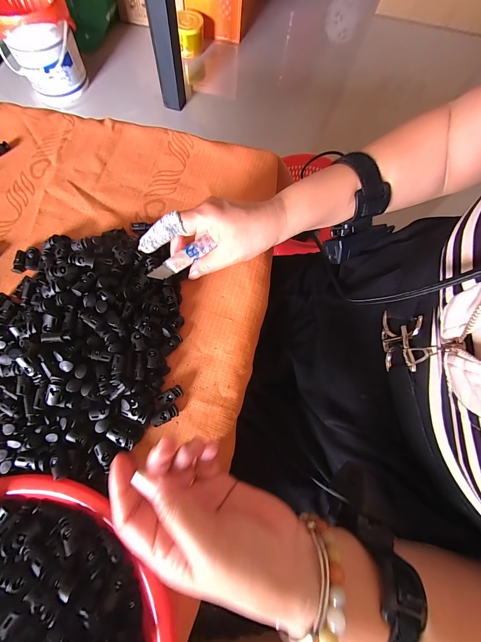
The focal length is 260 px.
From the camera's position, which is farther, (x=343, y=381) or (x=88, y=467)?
(x=343, y=381)

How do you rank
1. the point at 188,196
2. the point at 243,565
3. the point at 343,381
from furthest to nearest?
the point at 188,196, the point at 343,381, the point at 243,565

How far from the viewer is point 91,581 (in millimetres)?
188

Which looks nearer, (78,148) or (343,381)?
(343,381)

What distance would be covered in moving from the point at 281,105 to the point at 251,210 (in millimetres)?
1787

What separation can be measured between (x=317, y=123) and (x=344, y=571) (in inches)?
84.09

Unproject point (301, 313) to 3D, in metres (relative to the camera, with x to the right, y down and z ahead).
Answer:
(0.076, -0.011, 0.346)

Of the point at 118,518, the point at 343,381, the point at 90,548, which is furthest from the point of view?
the point at 343,381

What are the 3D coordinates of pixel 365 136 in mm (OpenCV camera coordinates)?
(793, -1206, 1759)

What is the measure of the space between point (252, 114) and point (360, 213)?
5.499 feet

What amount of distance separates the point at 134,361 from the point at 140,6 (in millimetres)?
1726

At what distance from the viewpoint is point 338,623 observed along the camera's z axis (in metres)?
0.153

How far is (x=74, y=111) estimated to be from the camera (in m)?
1.085

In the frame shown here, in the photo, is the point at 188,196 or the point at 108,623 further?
the point at 188,196

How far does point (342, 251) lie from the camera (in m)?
0.316

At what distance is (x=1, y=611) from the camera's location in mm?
171

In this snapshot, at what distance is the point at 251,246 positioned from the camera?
26.5cm

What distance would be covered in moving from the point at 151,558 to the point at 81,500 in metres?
0.095

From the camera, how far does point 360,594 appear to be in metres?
0.168

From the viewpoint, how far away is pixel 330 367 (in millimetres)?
309

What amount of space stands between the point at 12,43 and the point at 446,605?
1615 mm

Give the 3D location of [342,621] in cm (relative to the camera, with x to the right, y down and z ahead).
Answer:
(5.6, 16.9, 15.4)

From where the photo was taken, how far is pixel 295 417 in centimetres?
36.1
